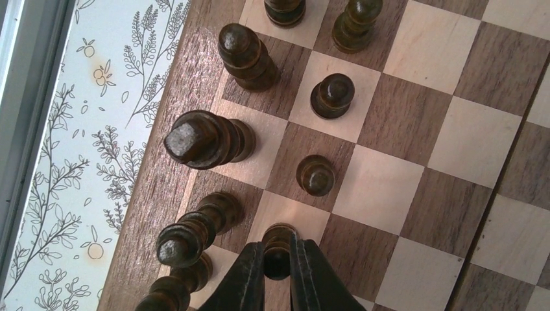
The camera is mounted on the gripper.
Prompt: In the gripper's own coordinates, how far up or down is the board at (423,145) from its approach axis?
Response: Up: 2.8 cm

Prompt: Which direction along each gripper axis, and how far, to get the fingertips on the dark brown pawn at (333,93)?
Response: Right: 1.6 cm; up: 5.2 cm; forward: 1.8 cm

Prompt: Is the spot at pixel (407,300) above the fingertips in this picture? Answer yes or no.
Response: No

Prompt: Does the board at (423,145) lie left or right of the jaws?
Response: Right

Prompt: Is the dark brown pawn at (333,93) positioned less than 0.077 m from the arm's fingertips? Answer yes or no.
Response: Yes

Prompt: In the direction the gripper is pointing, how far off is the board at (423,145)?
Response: 3.4 cm

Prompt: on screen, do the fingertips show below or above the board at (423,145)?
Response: Below

